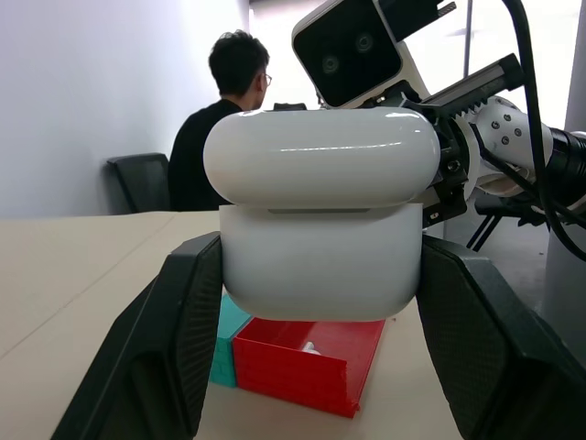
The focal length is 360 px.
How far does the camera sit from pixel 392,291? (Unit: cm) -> 8.5 cm
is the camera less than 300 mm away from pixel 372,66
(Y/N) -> Y
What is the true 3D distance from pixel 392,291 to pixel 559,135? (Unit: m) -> 0.238 m
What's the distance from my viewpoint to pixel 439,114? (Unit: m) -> 0.147 m
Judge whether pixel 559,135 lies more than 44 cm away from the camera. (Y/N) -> N
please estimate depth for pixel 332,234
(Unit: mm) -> 86 mm
